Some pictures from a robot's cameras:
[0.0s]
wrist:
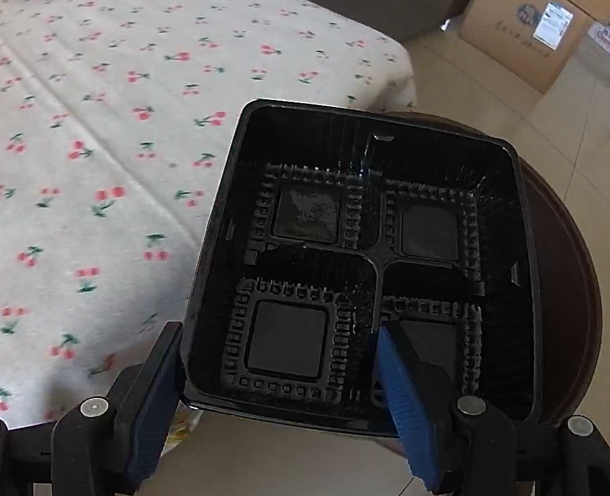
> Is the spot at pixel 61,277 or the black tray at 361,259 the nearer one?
black tray at 361,259
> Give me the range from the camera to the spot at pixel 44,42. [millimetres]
239
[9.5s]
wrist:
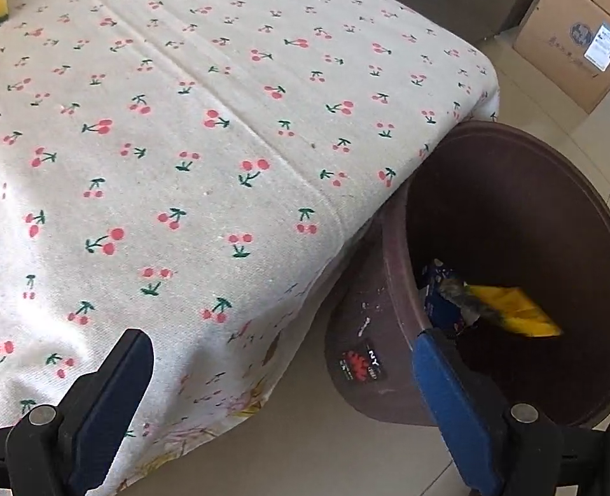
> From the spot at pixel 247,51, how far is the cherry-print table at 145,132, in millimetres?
103
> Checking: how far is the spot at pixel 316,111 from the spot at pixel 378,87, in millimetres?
58
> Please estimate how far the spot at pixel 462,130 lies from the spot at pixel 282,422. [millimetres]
374
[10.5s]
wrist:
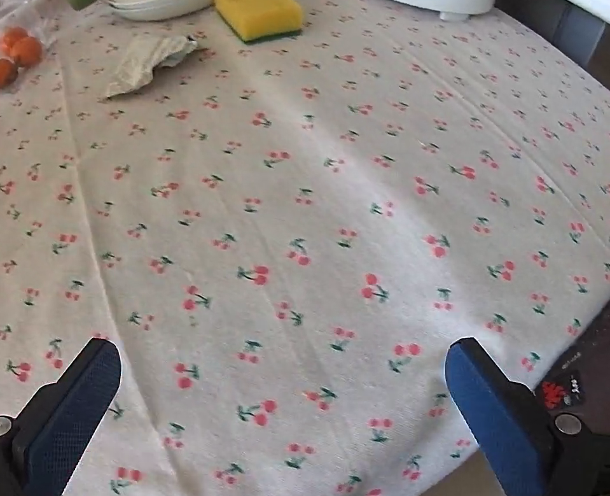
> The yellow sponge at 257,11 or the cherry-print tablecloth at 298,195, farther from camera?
yellow sponge
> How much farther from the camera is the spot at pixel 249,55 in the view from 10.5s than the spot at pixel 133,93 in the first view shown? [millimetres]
104
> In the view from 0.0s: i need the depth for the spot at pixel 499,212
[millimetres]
140
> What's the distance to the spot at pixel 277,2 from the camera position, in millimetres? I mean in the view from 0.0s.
316
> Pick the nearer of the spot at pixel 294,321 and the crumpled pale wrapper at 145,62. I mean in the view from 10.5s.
spot at pixel 294,321
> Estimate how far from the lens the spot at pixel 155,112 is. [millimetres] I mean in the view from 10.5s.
290
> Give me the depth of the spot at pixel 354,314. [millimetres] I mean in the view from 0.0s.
131
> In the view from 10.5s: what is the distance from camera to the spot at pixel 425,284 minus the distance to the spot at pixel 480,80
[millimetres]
-108
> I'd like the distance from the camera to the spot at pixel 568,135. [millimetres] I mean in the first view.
918
